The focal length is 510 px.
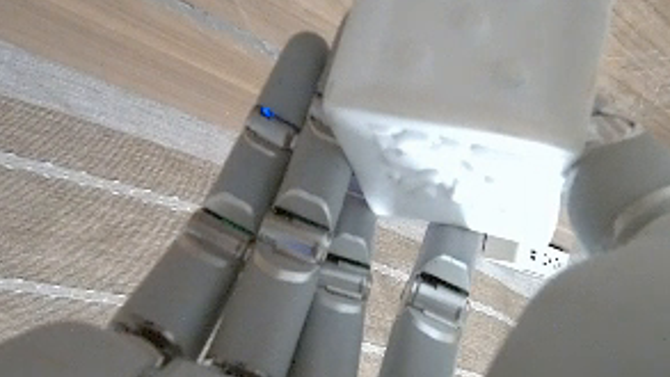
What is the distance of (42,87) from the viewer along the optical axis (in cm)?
49.3

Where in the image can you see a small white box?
[476,42]

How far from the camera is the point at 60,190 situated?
1.616 feet

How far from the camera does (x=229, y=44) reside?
0.361 metres

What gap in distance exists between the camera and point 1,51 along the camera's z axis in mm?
479

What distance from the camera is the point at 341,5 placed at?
0.907 ft

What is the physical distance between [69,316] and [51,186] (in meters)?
0.116

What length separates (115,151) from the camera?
52.2 cm

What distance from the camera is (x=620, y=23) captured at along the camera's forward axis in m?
0.225

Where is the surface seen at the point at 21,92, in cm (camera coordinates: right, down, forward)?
(-28.0, -7.6, 48.3)

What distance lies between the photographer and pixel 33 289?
475mm

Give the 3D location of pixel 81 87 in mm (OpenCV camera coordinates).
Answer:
(-241, -84, 511)
